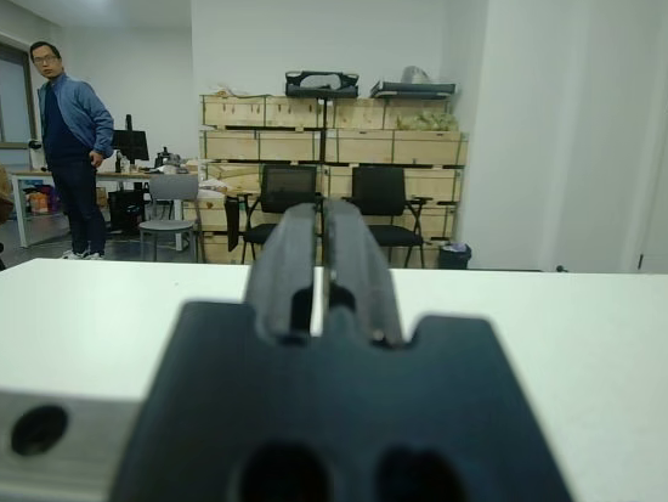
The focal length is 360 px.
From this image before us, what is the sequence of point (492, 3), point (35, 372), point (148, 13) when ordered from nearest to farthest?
point (35, 372)
point (492, 3)
point (148, 13)

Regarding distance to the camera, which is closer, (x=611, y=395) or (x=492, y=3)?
(x=611, y=395)

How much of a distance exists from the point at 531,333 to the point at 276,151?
258.4 cm

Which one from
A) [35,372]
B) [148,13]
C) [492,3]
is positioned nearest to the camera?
[35,372]

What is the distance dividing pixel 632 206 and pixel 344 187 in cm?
195.2

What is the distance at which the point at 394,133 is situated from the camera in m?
2.613

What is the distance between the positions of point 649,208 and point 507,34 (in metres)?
1.483

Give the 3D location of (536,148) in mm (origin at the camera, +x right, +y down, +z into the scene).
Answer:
(1357, -689, 2477)

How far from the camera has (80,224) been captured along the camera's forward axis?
2481mm

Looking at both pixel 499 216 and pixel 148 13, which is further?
pixel 148 13

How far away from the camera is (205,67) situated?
9.650ft

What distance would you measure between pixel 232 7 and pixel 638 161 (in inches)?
125.53

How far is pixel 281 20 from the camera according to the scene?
2863 millimetres

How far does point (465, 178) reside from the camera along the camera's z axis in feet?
8.384

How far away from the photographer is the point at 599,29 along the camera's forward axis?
90.63 inches

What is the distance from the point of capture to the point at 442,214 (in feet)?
8.806

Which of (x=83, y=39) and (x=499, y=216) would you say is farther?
(x=83, y=39)

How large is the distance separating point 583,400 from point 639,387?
69mm

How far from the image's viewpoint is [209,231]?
8.289ft

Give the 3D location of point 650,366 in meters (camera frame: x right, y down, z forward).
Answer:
(0.313, 0.114, 0.370)

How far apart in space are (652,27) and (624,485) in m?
3.167

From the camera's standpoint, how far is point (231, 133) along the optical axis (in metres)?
2.755

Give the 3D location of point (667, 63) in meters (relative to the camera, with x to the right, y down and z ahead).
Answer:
(2.122, -1.192, 2.300)
